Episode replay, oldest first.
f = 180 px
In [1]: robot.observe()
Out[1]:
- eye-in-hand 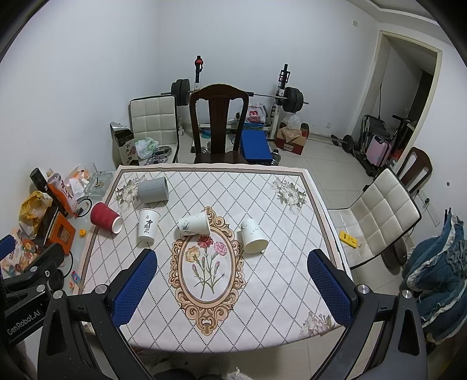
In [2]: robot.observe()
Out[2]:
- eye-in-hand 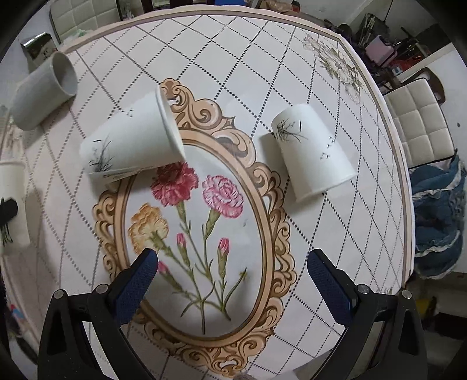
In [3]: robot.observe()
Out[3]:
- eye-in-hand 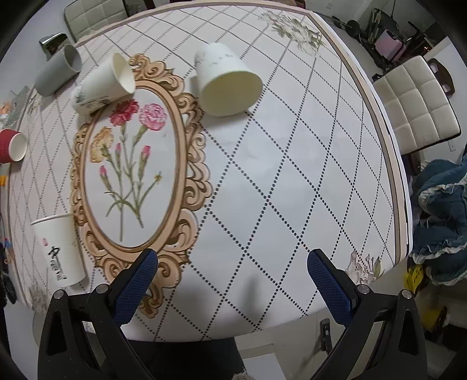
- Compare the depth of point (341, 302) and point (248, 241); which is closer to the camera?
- Point (341, 302).
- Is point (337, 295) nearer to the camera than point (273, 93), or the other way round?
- Point (337, 295).
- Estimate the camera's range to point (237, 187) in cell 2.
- Approximately 187 mm.
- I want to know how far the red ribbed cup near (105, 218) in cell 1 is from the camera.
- Approximately 481 mm.
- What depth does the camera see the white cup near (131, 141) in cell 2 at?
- Approximately 115 mm.
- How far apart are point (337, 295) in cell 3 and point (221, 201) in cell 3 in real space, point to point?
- Approximately 153 mm.
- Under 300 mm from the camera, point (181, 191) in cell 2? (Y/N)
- Y.
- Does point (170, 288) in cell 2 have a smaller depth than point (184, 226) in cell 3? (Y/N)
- Y.
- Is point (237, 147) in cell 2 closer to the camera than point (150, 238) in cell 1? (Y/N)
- Y.
